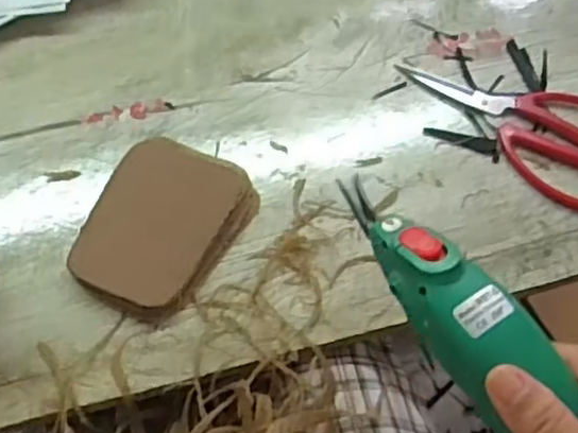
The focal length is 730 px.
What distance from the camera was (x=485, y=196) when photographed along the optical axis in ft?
1.775

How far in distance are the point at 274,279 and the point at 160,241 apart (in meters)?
0.081

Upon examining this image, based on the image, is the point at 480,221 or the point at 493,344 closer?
the point at 493,344

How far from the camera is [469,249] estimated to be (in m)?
0.524

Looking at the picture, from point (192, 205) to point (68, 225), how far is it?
0.296 feet

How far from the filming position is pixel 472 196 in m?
0.540

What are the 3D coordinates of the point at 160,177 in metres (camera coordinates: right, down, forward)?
(-0.090, -0.027, 0.509)

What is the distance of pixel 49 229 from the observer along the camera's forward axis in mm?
508

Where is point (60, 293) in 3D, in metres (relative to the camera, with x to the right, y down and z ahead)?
(-0.153, 0.051, 0.490)

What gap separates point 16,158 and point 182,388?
22.0cm

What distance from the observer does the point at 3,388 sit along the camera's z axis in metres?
0.459

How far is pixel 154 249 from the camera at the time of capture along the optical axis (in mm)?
488

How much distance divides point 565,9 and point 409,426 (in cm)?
39.1

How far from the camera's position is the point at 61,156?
54.6cm

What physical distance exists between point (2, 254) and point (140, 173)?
0.108m

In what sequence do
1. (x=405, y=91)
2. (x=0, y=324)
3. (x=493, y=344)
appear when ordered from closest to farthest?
(x=493, y=344)
(x=0, y=324)
(x=405, y=91)

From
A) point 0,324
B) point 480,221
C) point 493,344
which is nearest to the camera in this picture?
point 493,344

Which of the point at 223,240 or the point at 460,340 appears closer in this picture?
the point at 460,340

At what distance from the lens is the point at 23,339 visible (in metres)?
0.474

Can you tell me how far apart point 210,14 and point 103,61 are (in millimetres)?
102

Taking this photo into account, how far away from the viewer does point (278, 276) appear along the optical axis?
0.500m

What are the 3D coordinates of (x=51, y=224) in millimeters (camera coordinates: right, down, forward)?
(-167, 5, 511)
